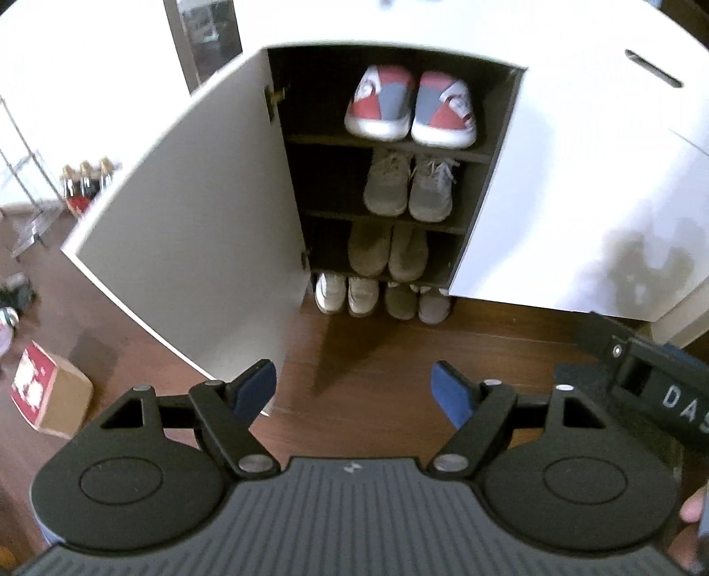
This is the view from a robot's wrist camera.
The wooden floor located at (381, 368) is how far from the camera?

874 millimetres

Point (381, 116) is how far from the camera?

475 millimetres

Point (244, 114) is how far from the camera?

373 millimetres

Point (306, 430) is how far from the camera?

798 millimetres

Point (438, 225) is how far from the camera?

682 millimetres

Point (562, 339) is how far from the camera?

894 millimetres

